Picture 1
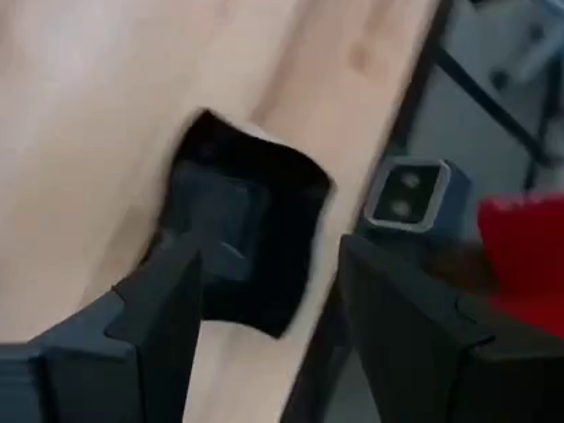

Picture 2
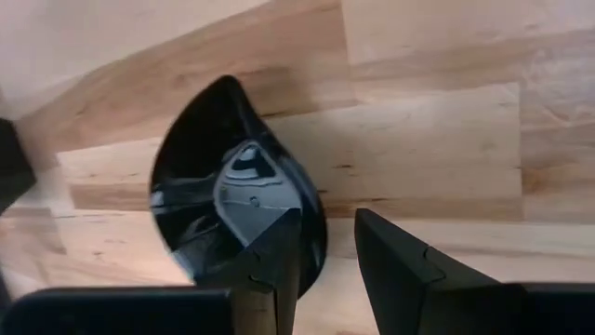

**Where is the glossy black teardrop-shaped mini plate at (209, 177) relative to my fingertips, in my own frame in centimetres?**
left by 4.8; up by 1.0; forward by 1.6

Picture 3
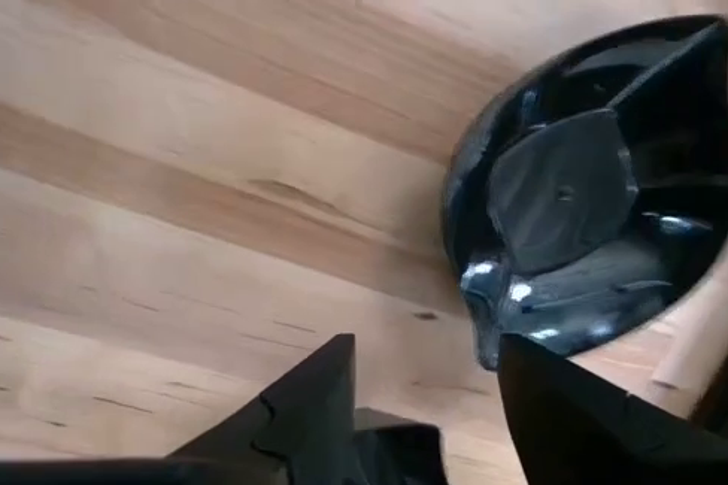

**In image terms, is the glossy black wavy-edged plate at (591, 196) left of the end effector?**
No.

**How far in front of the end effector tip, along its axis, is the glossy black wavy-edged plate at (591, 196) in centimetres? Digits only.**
4.9

